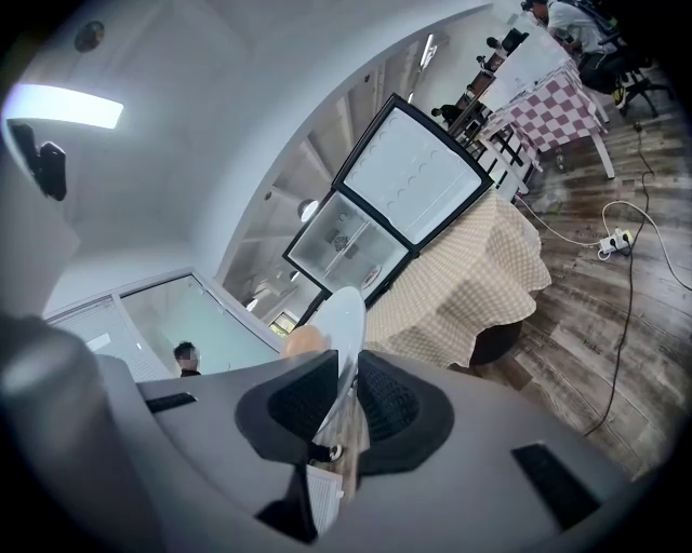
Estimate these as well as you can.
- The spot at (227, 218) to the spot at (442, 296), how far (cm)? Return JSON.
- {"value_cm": 212}
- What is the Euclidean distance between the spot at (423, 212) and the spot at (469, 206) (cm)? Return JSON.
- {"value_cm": 18}
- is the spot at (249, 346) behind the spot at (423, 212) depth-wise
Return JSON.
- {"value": true}
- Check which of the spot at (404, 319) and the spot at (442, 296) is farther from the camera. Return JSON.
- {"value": "spot at (404, 319)"}
